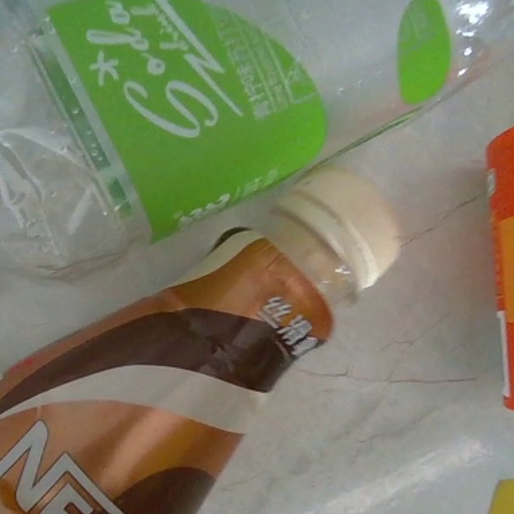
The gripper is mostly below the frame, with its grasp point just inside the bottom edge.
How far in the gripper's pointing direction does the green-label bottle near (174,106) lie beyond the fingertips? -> Roughly 35 millimeters.
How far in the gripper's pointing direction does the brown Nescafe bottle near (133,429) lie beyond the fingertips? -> Roughly 15 millimeters.
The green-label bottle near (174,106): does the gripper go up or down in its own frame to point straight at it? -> Up.
